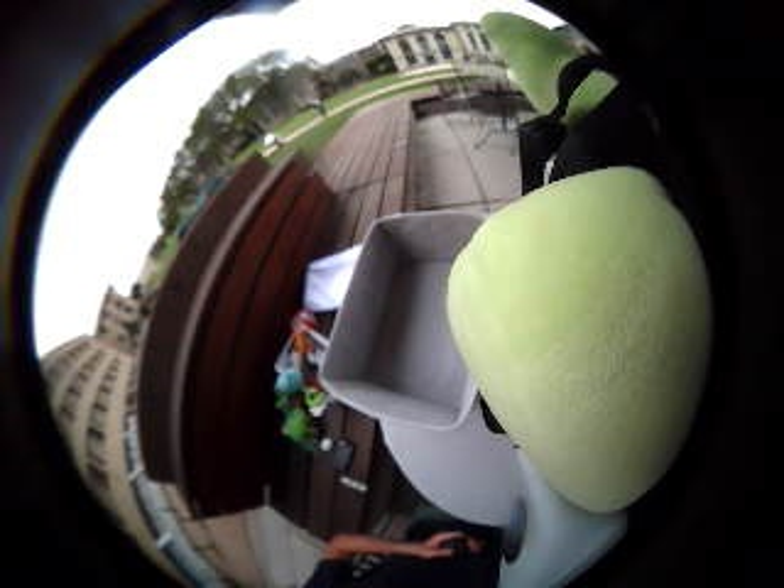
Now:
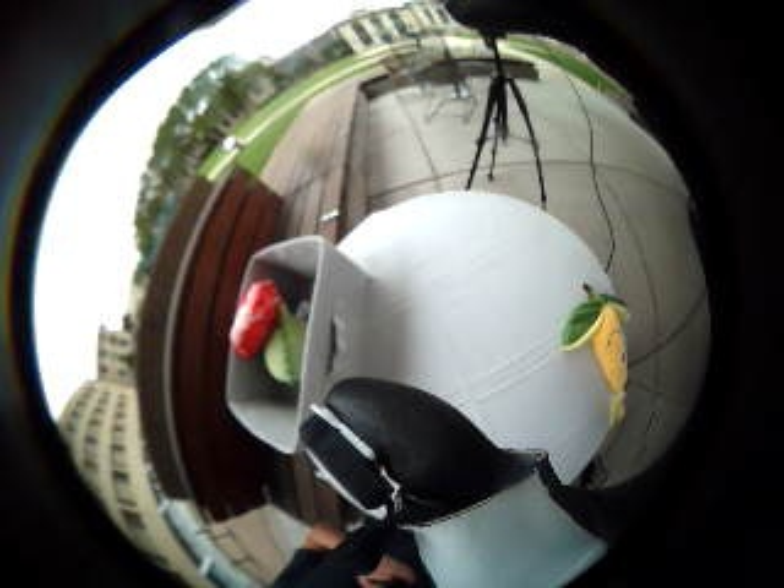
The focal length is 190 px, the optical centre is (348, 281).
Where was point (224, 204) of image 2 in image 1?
[284, 183]
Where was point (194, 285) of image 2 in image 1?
[239, 259]
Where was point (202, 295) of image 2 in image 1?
[245, 271]
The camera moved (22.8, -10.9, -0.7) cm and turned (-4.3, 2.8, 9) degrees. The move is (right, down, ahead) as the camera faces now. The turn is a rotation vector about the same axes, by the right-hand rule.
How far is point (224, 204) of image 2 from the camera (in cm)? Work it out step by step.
In image 1: (284, 183)
Lens distortion: too large to triangulate
Depth by eye ≈ 106.0 cm
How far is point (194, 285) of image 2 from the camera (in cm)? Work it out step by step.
In image 1: (239, 259)
Lens distortion: too large to triangulate
Depth by eye ≈ 88.1 cm
